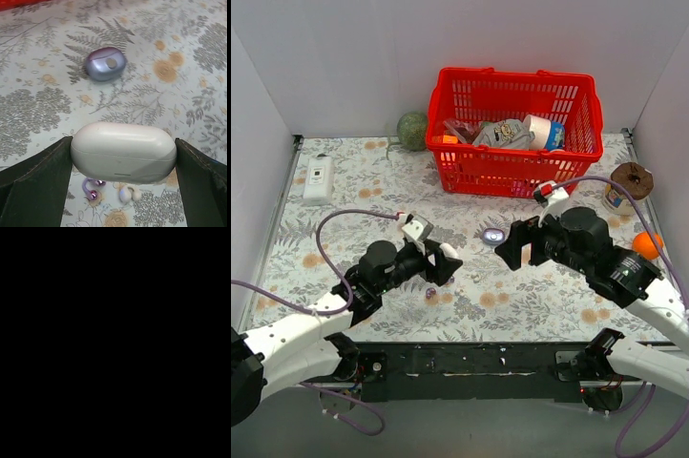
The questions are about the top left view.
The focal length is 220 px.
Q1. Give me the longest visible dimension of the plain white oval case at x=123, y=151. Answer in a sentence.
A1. I'd guess 6.3 centimetres.

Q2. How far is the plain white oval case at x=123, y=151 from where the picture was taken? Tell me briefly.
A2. 12.5 centimetres, roughly.

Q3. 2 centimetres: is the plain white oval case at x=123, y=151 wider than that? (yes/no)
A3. Yes

